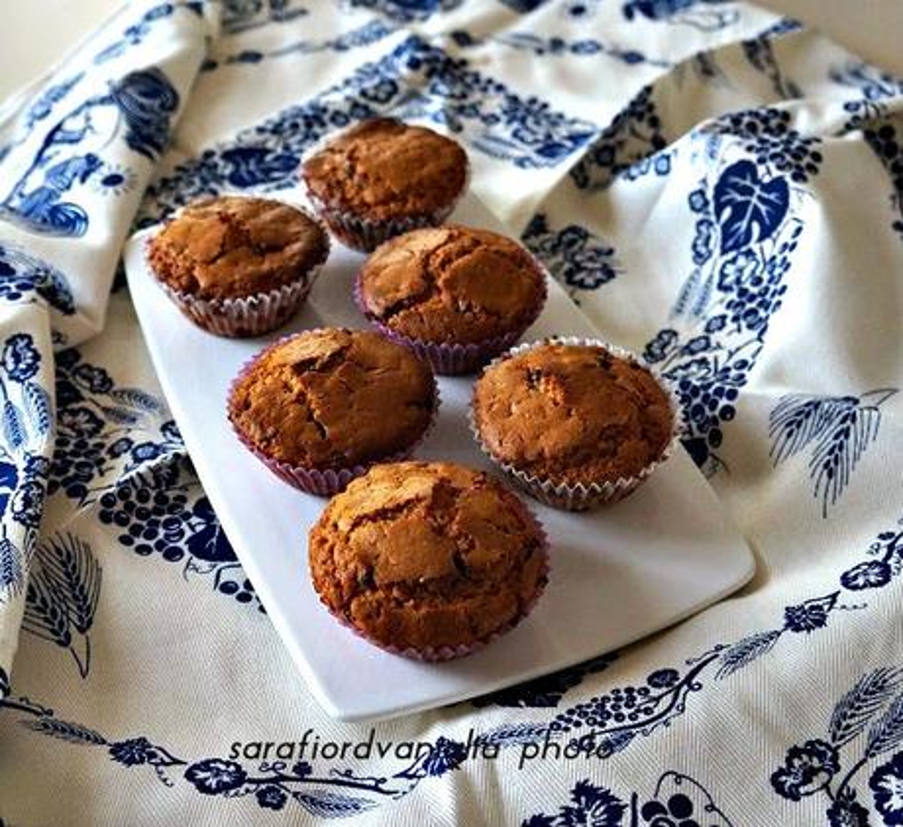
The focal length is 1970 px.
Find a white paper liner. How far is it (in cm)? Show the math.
Location: (584, 488)
Edges: (521, 488), (666, 380)
Size in the image = sqrt((666 - 521)**2 + (488 - 380)**2) = 181 px
True size ~ 5.7 cm
Distance from the camera = focal length * true size / size in the image = 1970 * 5.7 / 181 = 62.0 cm
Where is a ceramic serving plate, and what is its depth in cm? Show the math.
Location: (585, 552)
Edges: (173, 411), (680, 617)
Size in the image = sqrt((680 - 173)**2 + (617 - 411)**2) = 547 px
True size ~ 17.1 cm
Distance from the camera = focal length * true size / size in the image = 1970 * 17.1 / 547 = 61.6 cm
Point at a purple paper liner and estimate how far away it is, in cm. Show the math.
Location: (472, 645)
Edges: (383, 651), (550, 570)
Size in the image = sqrt((550 - 383)**2 + (651 - 570)**2) = 186 px
True size ~ 5.4 cm
Distance from the camera = focal length * true size / size in the image = 1970 * 5.4 / 186 = 57.2 cm
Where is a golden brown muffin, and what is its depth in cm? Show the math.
Location: (428, 556)
Edges: (311, 549), (546, 566)
Size in the image = sqrt((546 - 311)**2 + (566 - 549)**2) = 236 px
True size ~ 7.0 cm
Distance from the camera = focal length * true size / size in the image = 1970 * 7.0 / 236 = 58.4 cm
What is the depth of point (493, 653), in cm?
58.9
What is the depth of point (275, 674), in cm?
59.2
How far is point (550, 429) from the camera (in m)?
0.627
